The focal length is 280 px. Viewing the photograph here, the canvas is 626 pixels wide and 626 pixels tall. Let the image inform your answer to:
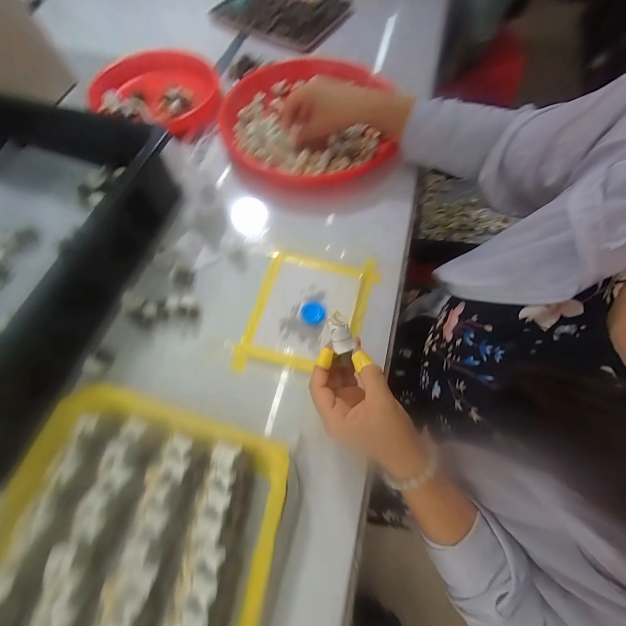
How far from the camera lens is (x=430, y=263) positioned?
22.58 inches

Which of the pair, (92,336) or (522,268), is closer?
(522,268)

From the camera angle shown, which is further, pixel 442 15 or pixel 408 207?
pixel 442 15

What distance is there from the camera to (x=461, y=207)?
70.0cm

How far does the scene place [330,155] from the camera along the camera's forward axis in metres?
0.436

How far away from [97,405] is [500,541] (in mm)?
394

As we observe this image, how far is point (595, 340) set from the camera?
0.187 metres

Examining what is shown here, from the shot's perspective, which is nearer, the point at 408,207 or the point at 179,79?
the point at 408,207

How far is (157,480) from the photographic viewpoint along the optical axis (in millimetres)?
260

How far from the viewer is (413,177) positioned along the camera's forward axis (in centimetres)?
41.6

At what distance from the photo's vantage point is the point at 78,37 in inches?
41.41

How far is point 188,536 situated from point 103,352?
215 millimetres

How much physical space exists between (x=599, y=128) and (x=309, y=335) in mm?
315

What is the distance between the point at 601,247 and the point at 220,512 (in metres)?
0.350

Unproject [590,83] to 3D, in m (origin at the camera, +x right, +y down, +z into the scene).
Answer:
(1.715, -1.418, 1.718)

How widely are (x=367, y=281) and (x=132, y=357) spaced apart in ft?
0.978

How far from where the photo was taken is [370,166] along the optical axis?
400mm

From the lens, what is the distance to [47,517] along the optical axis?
248 millimetres

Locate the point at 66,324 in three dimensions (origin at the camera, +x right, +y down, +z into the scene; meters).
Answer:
(-0.278, 0.013, 0.314)

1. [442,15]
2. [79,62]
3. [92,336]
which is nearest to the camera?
[92,336]

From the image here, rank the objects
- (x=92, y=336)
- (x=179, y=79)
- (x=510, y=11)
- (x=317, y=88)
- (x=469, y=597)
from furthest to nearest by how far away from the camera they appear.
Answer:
(x=510, y=11)
(x=179, y=79)
(x=317, y=88)
(x=92, y=336)
(x=469, y=597)

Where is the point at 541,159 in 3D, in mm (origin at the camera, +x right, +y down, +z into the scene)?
(234, -158, 285)

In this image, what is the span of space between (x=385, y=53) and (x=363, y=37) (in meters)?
0.164
